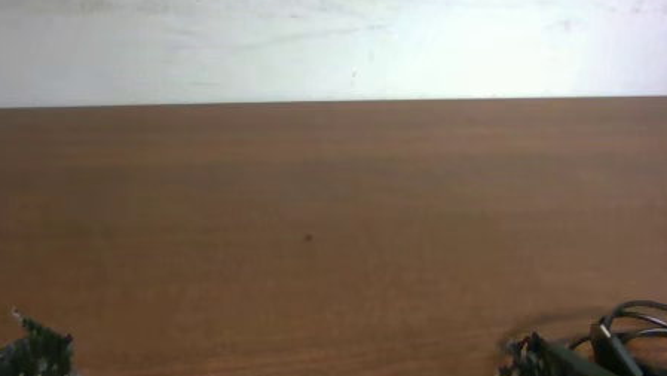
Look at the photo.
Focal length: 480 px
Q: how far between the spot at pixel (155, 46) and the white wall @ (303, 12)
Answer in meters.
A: 0.185 meters.
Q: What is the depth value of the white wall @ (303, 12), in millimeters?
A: 578 millimeters.
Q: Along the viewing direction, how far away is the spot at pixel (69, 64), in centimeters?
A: 57.0 centimeters.
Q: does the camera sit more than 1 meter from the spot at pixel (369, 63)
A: Nope.
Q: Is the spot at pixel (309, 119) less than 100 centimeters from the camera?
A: Yep.
